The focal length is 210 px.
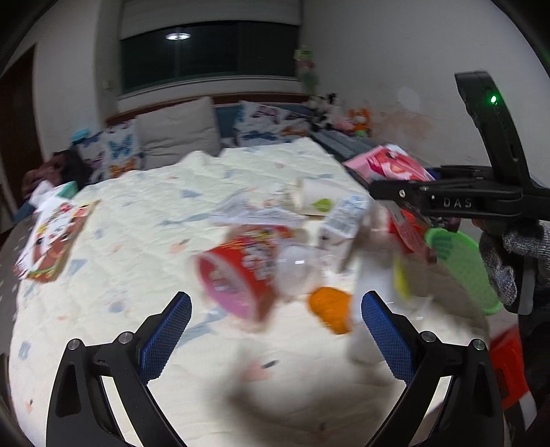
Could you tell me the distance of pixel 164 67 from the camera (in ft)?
4.975

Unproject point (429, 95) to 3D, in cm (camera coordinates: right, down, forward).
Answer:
(86.9, -77.6, 74.1)

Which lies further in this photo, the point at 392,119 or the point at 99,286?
the point at 392,119

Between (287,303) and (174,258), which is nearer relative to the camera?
(287,303)

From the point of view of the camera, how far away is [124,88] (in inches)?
57.76

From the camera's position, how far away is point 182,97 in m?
1.723

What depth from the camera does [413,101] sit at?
34.28 inches

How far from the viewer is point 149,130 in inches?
46.69

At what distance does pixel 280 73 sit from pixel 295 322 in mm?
2654

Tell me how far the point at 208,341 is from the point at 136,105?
244.5cm

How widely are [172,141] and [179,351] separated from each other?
147.1 centimetres

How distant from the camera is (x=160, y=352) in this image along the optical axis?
0.070 meters

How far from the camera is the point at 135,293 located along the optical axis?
0.222m

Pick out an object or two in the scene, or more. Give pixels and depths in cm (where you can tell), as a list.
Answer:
- white paper cup [316, 199]: 31.6 cm
- red printed cup [237, 272]: 16.8 cm
- picture book [52, 237]
- crumpled wrapper [248, 210]: 26.8 cm
- green basket [461, 272]
- clear plastic cup [296, 268]

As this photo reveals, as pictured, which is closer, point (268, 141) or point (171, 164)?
point (171, 164)

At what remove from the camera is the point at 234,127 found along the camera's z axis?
1446mm

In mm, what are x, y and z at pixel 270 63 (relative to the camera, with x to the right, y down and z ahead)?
(-48, -1979, 1855)

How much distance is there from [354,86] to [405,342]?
181.0cm
